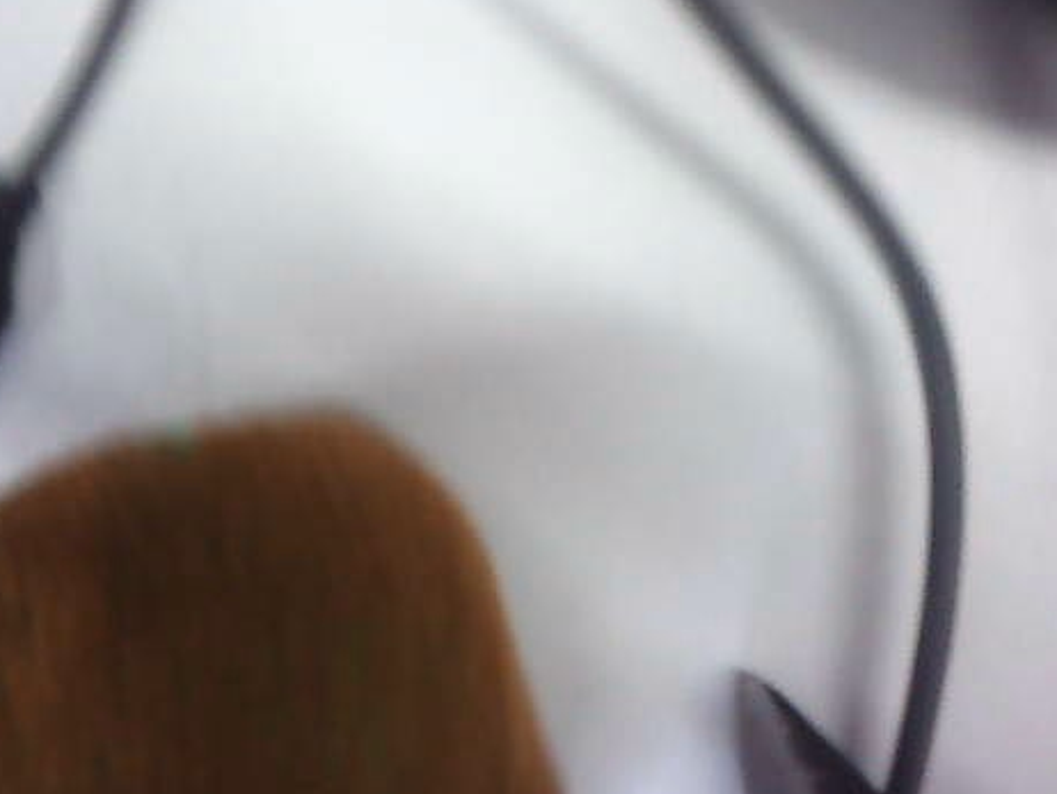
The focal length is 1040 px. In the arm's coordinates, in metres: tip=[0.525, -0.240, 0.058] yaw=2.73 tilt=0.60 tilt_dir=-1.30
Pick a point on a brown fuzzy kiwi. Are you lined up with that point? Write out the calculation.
Brown fuzzy kiwi: at (227, 630)
Going straight down, the gripper lands at: (341, 700)
Error right in the picture: about -0.003 m
Error up in the picture: about 0.012 m
Picture right, in the arm's axes = (cos(yaw), sin(yaw)) = (cos(2.73), sin(2.73)) = (-0.916, 0.400)
Picture up, in the arm's axes = (-sin(yaw), cos(yaw)) = (-0.400, -0.916)
Move = error right * picture right + error up * picture up = -0.003 * (-0.916, 0.400) + 0.012 * (-0.400, -0.916) = (-0.002, -0.012) m
Goal = tip + move = (0.525, -0.240) + (-0.002, -0.012) = (0.523, -0.252) m
Distance to move = sqrt((-0.002)^2 + (-0.012)^2) = 0.012 m
Lined up (within 0.02 m)? 0.012 < 0.02, so yes
